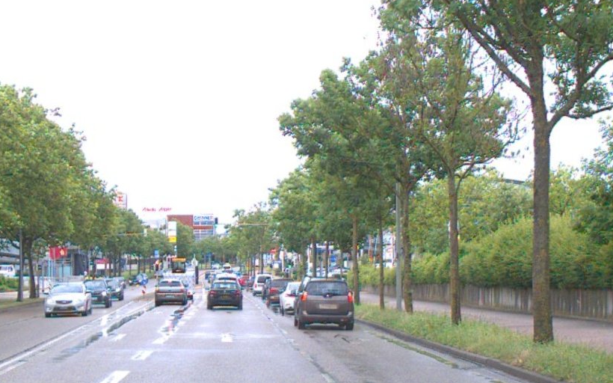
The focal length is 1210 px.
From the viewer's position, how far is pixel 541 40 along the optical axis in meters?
22.4

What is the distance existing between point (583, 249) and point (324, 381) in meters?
22.2

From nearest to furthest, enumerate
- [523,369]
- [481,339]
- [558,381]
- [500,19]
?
[558,381]
[523,369]
[500,19]
[481,339]

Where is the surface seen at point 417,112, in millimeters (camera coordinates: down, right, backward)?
(-1974, 2924, -32177)

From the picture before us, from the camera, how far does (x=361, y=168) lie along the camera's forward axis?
40504mm

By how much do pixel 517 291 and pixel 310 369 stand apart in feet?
97.2

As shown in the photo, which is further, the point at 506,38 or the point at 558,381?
the point at 506,38

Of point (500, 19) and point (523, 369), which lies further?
point (500, 19)

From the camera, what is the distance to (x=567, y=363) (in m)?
18.5

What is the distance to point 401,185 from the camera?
4331 centimetres

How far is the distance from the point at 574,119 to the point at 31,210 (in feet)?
159

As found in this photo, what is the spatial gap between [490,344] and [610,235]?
9483 millimetres

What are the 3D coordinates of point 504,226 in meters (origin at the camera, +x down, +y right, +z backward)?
(1.39, 8.15, -49.90)

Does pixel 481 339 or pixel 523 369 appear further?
pixel 481 339

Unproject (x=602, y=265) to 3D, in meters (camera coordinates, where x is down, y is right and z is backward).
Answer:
(2.12, 8.82, -36.33)

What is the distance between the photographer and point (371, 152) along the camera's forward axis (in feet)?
134

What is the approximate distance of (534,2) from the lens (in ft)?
71.6

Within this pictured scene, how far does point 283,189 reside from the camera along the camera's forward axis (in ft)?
240

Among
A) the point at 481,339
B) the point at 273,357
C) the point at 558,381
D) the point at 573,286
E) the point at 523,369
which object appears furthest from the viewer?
the point at 573,286

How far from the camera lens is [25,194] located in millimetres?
63970

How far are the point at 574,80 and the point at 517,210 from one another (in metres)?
33.6

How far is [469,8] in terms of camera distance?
2215 centimetres

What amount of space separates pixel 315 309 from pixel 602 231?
9130 millimetres
